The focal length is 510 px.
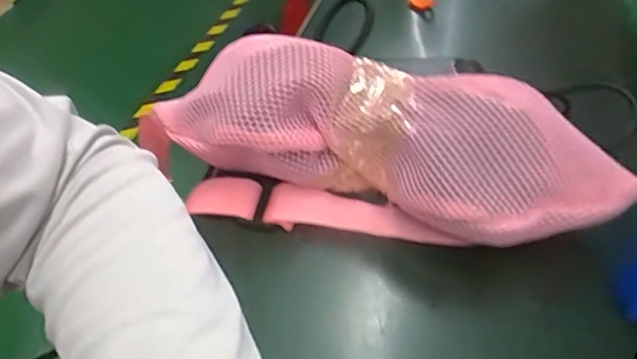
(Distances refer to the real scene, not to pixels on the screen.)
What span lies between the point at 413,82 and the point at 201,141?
0.441ft

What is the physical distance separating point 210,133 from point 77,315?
0.13 m

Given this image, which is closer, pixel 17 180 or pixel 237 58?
pixel 17 180

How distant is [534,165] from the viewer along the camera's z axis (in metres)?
0.28

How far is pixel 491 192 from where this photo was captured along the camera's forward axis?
27.9 centimetres

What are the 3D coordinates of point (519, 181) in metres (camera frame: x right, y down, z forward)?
(0.107, 0.001, 0.278)

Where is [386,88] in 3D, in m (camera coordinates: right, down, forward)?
(0.041, -0.054, 0.310)

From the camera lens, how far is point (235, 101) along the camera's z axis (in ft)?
0.97

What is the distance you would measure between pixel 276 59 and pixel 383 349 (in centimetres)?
45.9

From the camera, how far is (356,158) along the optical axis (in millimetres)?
318

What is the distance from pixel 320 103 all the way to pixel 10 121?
15.6 centimetres

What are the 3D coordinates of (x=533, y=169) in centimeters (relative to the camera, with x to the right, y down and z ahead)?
(11.5, -0.5, 27.8)

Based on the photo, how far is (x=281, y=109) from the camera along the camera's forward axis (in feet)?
0.94

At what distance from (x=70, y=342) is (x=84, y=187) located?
7.2 cm

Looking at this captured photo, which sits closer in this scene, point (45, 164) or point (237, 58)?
point (45, 164)

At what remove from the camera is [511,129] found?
0.27 meters

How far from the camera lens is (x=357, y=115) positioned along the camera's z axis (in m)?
0.31

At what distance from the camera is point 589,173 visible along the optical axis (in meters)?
0.28

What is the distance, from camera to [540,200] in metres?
0.28

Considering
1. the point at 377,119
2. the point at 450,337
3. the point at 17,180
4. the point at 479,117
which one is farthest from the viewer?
the point at 450,337

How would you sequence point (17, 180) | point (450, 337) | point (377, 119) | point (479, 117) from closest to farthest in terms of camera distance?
1. point (17, 180)
2. point (479, 117)
3. point (377, 119)
4. point (450, 337)

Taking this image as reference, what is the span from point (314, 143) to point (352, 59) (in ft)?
0.20

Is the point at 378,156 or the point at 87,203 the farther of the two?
the point at 378,156
